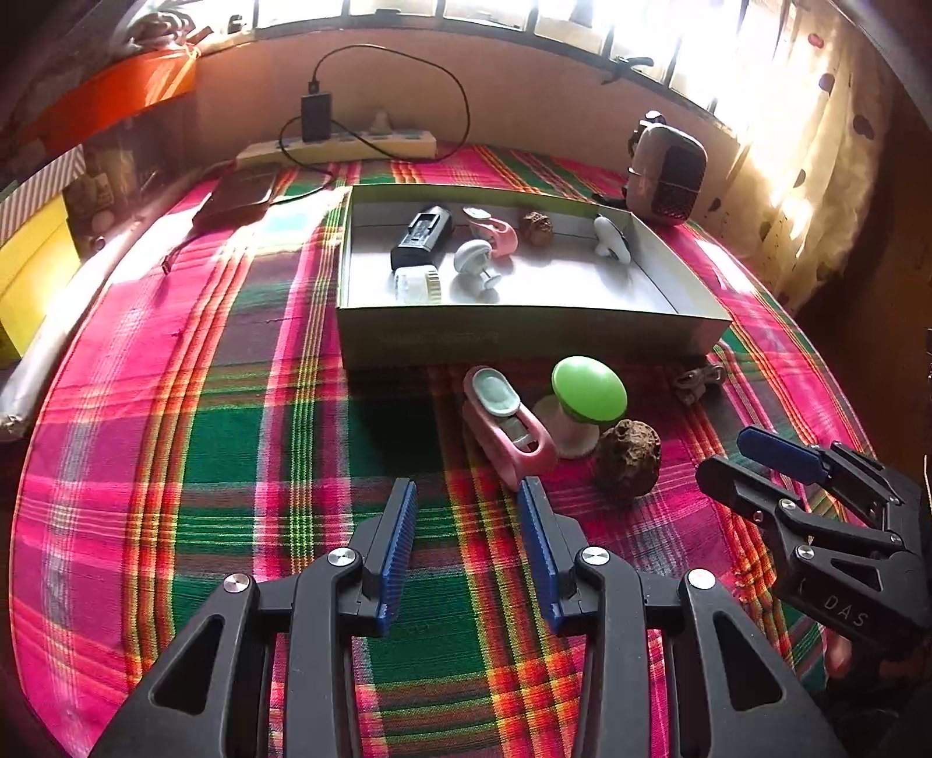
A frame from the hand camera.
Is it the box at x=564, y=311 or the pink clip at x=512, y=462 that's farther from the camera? box
